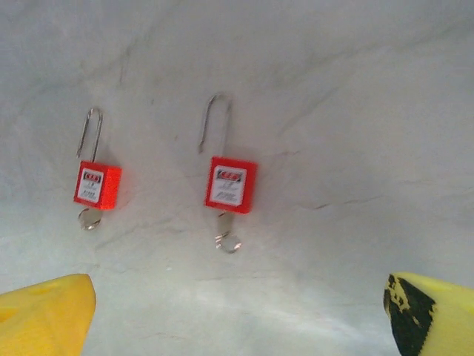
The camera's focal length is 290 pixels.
- How far is the fingertip position from the red plastic safety padlock located at (98, 185)?
A: 24.5 cm
B: 40.9 cm
C: 68.4 cm
- A: 24.5 cm
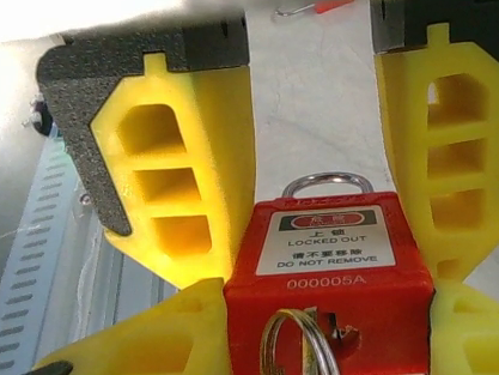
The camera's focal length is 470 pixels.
- How far is the fingertip position from the padlock located at (339, 255)? Answer in centimetres.
- 1.1 cm
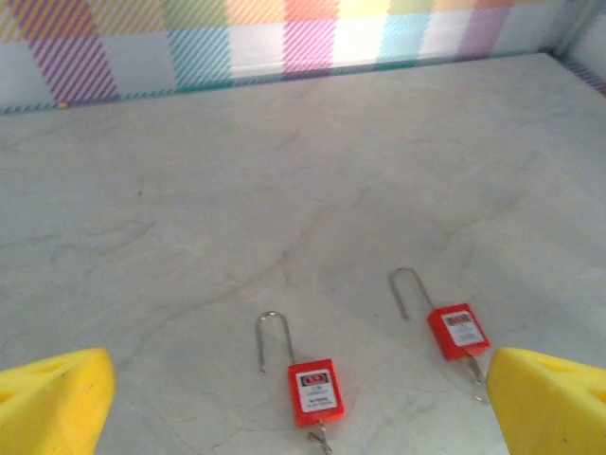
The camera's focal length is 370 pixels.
- How far is the fingertip position from the red safety padlock located at (457, 331)?
A: 29.3 cm
B: 15.3 cm
C: 8.0 cm
- A: 29.3 cm
